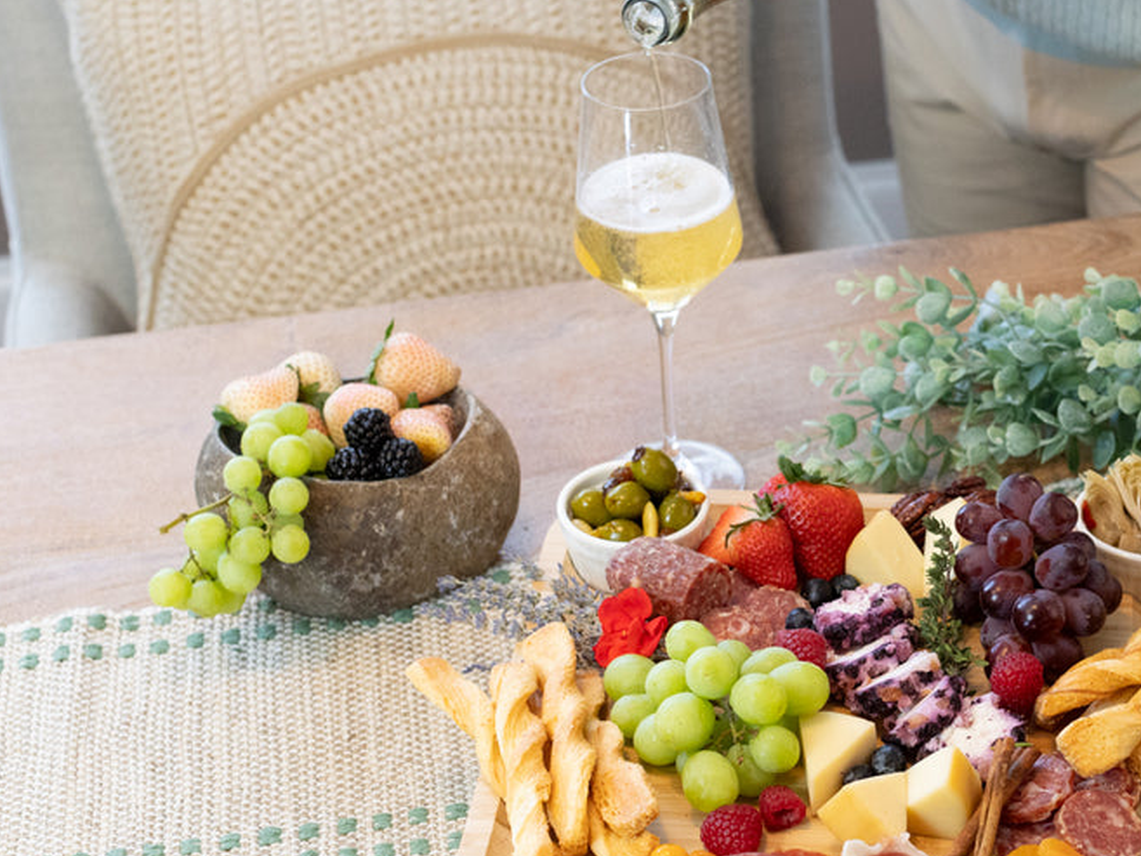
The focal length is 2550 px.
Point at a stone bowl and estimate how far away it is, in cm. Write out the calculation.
Location: (391, 523)
Opposite edges: (268, 561), (520, 490)
Span in pixels = √((520 - 268)² + (561 - 490)²) = 262 px
Physical span ≈ 14.8 cm
Depth = focal length × physical span / span in pixels = 2550 × 14.8 / 262 = 144.0 cm
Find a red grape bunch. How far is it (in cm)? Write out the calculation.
Location: (1030, 573)
Opposite edges: (997, 488), (1072, 664)
Span in pixels = √((1072 - 997)² + (664 - 488)²) = 191 px
Physical span ≈ 10.2 cm
Depth = focal length × physical span / span in pixels = 2550 × 10.2 / 191 = 136.2 cm
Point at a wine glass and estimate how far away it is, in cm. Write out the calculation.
Location: (659, 209)
Opposite edges: (636, 54), (695, 481)
Span in pixels = √((695 - 636)² + (481 - 54)²) = 431 px
Physical span ≈ 25.0 cm
Depth = focal length × physical span / span in pixels = 2550 × 25.0 / 431 = 147.9 cm
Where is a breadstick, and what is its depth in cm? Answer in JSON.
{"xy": [523, 773], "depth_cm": 128.7}
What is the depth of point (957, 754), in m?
1.27
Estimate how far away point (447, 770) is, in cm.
136.9
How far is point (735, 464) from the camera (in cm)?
159.2
